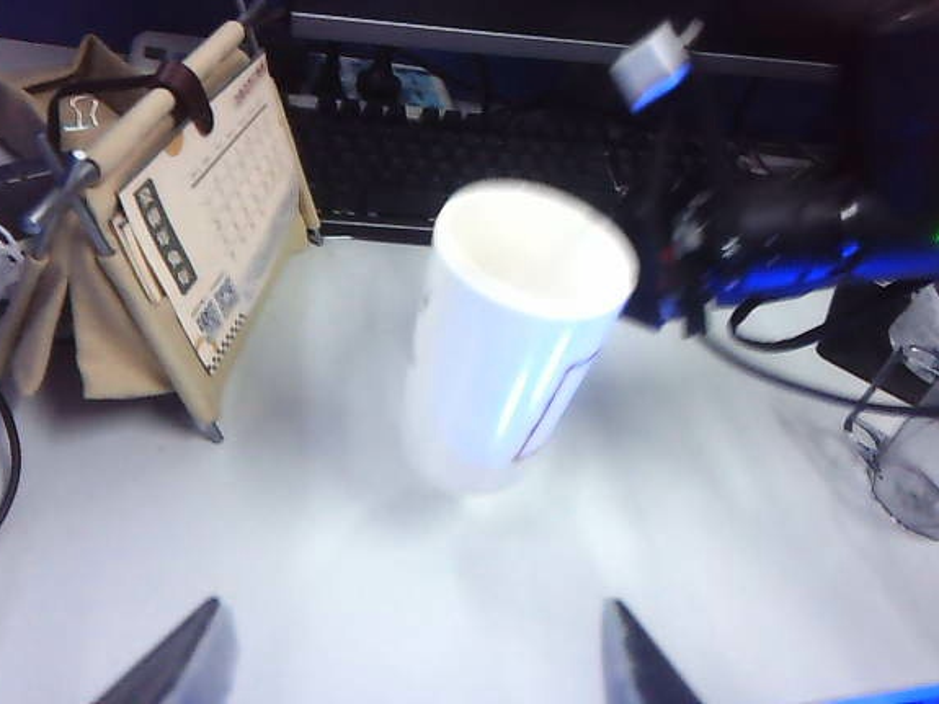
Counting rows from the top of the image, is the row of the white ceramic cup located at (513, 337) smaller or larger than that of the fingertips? Smaller.
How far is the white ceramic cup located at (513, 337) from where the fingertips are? 0.177 meters.
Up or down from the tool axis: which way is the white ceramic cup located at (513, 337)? Down.
